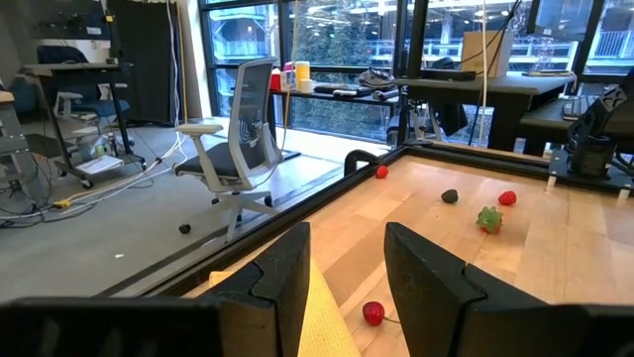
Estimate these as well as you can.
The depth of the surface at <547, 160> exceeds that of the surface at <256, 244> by 0.304 metres.
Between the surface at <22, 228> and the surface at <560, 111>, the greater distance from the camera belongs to the surface at <22, 228>.
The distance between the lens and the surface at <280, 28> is 3.931 metres.
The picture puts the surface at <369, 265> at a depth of 0.403 metres.
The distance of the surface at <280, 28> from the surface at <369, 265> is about 4.087 metres.
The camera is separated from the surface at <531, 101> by 0.956 metres.
